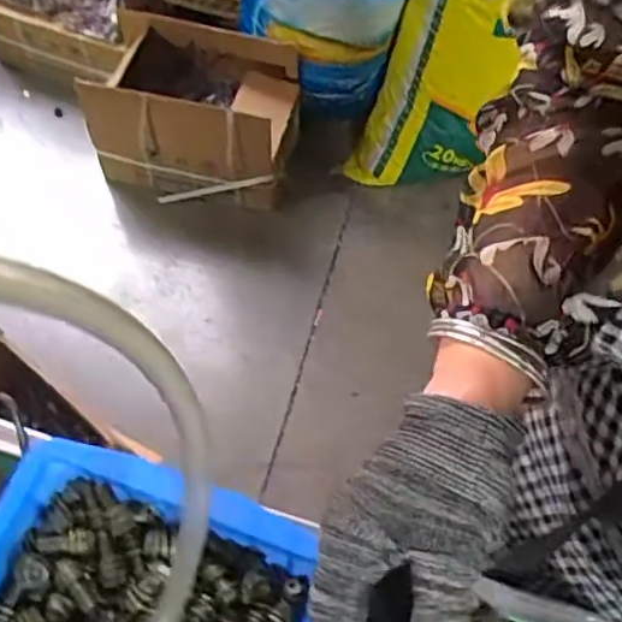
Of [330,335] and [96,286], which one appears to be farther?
[96,286]

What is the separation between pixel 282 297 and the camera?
1.447m

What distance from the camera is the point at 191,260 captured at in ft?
4.978

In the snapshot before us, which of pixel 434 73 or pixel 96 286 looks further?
pixel 96 286

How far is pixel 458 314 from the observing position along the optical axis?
315 millimetres

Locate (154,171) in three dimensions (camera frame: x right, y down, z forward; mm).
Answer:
(-321, -287, 1451)

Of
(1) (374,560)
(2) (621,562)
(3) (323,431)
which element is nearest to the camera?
(1) (374,560)

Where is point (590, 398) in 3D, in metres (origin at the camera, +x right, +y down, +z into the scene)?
(0.141, 0.044, 0.356)

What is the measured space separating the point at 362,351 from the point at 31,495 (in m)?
0.948

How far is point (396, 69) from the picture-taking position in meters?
1.340

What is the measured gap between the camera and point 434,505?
28.3 centimetres

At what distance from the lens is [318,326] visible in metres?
1.313

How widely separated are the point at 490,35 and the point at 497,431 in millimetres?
1086

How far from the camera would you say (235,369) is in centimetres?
142.0

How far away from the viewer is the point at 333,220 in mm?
1463

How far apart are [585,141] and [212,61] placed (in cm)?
126.4

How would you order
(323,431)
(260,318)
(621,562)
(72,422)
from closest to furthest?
(621,562)
(72,422)
(323,431)
(260,318)

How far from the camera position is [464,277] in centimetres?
32.1

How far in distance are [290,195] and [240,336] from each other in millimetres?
304

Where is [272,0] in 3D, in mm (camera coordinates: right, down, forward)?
(-74, -595, 1348)

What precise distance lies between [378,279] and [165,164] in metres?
0.488

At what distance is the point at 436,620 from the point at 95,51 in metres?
1.566

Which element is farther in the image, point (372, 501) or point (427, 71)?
point (427, 71)
